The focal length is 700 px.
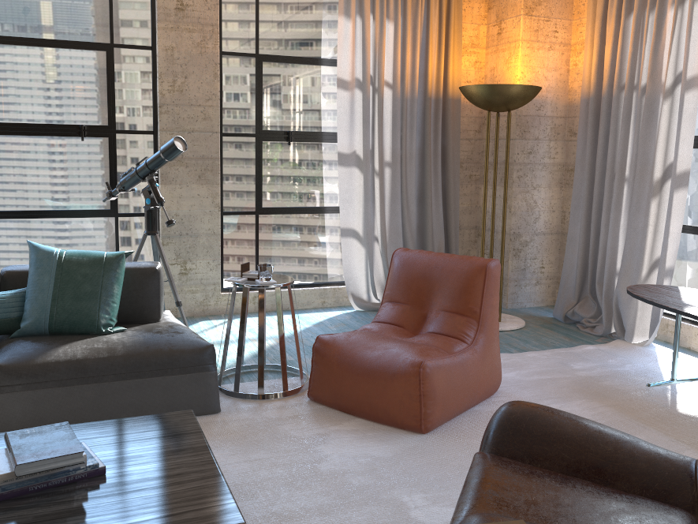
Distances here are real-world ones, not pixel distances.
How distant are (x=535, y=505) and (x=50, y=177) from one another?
4399 mm

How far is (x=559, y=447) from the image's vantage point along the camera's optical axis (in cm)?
210

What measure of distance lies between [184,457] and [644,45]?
424 cm

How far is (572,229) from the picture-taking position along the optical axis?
18.7 ft

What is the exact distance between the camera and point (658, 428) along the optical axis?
11.3 feet

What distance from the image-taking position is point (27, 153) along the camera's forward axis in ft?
16.5

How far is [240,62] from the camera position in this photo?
547 cm

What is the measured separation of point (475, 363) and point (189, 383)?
4.78ft

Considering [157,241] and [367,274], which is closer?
[157,241]

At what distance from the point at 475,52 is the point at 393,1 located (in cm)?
94

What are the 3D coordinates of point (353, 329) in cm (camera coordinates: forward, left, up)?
(526, -4, -51)

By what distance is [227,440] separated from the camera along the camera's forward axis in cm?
322

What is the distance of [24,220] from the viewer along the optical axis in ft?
16.7

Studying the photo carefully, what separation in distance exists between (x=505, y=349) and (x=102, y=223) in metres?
3.10

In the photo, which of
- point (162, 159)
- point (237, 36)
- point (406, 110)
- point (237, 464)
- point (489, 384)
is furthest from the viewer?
point (406, 110)

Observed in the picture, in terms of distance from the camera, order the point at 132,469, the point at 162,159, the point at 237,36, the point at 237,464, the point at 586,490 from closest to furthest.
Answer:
the point at 586,490 < the point at 132,469 < the point at 237,464 < the point at 162,159 < the point at 237,36

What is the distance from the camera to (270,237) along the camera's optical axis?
5.78 meters

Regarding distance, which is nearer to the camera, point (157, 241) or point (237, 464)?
point (237, 464)

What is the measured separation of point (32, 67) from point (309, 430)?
3.39 metres

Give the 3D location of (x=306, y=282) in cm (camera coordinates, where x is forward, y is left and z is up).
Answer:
(596, 36, -18)

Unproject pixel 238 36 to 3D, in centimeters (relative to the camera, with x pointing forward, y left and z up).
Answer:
(543, 86, 176)

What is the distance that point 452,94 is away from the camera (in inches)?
233

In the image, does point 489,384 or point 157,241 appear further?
point 157,241
